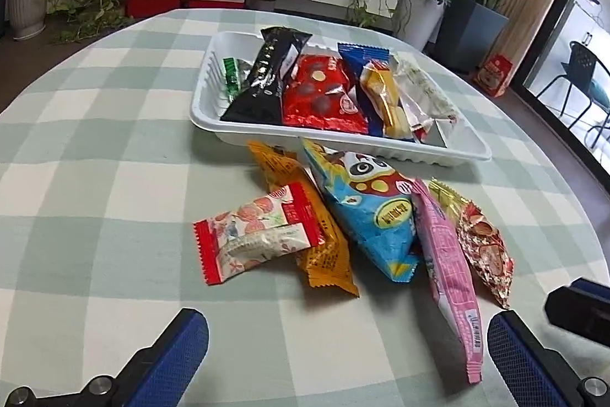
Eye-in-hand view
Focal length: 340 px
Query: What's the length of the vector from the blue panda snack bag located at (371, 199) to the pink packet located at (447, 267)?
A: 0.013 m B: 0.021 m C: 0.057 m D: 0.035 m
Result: C
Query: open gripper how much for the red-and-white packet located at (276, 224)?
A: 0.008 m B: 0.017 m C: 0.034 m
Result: C
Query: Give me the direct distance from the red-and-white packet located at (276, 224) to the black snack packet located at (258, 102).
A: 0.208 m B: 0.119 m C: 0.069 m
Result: B
